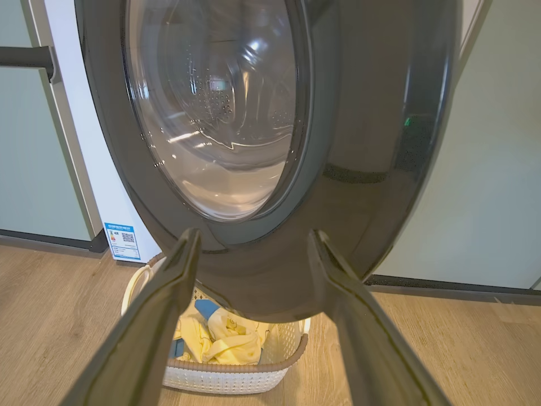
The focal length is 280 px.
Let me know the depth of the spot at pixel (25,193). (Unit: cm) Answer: 55.2
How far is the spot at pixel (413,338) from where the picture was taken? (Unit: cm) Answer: 63.8
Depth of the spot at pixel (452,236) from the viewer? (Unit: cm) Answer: 58.7
